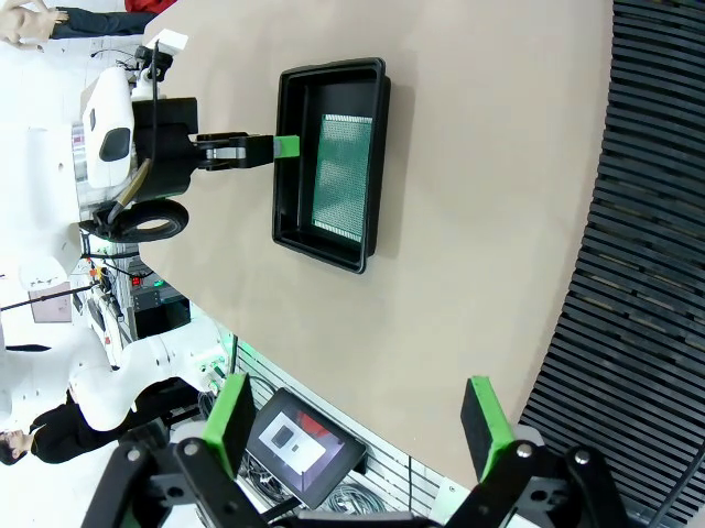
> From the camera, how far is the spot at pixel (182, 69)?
0.59 m
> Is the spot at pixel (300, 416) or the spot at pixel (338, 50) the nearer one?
The spot at pixel (338, 50)
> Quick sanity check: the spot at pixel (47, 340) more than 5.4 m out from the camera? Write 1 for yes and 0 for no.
0
